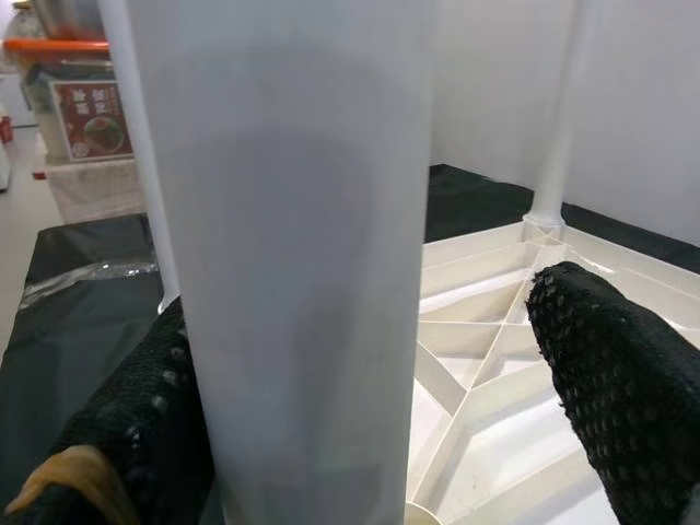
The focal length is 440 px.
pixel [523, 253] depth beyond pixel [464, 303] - 10.5 centimetres
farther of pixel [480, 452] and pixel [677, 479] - pixel [480, 452]
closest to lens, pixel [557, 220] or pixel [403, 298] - pixel [403, 298]
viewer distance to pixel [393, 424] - 6.8 centimetres
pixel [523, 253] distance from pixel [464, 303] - 15.4 centimetres
